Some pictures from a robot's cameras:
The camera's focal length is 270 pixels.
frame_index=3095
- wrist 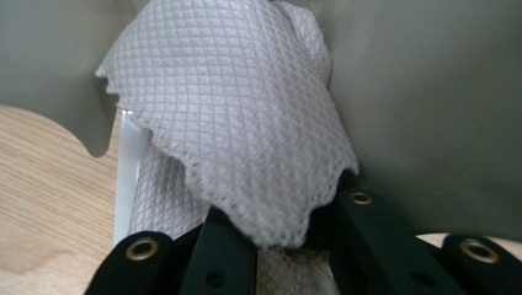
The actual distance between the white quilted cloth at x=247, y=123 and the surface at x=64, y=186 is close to 95 mm.
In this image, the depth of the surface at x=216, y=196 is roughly 69 mm.
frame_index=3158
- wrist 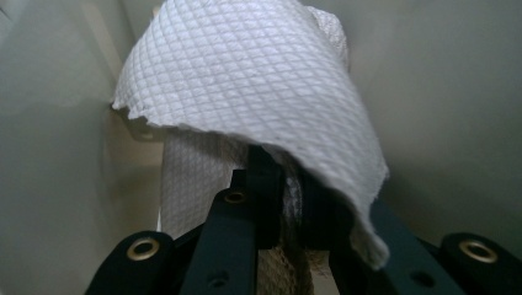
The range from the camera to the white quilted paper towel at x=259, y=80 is 78 mm.
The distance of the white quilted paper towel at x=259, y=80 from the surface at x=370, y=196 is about 45 mm.
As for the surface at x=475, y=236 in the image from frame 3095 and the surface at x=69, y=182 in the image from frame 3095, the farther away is the surface at x=69, y=182 in the image from frame 3095.
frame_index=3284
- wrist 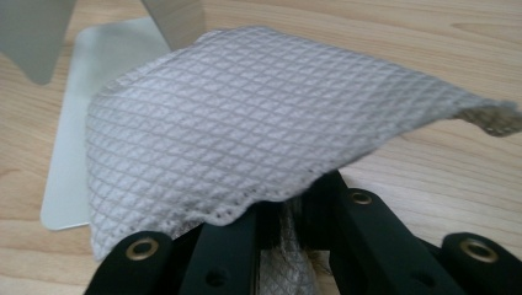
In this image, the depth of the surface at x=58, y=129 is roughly 149 mm.
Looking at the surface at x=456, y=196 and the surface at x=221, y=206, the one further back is the surface at x=456, y=196.
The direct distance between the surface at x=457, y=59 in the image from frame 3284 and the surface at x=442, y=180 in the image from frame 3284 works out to 74 mm.
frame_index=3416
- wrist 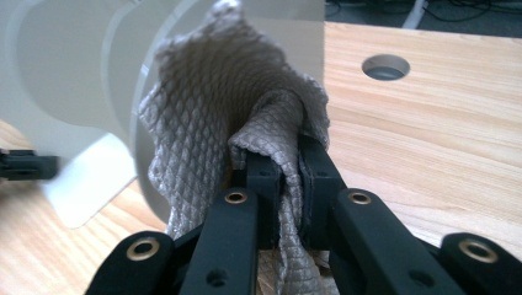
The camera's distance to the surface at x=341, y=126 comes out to 257 mm.
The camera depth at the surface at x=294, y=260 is 81 mm.
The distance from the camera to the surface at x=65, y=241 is 229 mm.
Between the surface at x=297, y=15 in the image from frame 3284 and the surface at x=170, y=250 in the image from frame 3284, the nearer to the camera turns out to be the surface at x=170, y=250 in the image from frame 3284.
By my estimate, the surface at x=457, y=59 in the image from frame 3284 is 146 mm from the camera.
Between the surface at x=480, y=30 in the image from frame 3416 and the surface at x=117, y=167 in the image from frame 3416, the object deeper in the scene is the surface at x=480, y=30 in the image from frame 3416.
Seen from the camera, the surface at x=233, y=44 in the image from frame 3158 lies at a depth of 82 mm.
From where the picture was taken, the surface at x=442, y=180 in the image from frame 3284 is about 118 mm away.
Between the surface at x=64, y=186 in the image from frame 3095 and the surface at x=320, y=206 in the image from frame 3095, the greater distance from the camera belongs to the surface at x=64, y=186 in the image from frame 3095.
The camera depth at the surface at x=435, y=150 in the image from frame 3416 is 222 mm.
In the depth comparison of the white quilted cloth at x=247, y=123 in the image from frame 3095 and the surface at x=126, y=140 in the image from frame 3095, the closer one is the white quilted cloth at x=247, y=123 in the image from frame 3095.
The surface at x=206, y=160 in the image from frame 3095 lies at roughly 72 mm from the camera.
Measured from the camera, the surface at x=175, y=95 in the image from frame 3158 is 81 mm away.
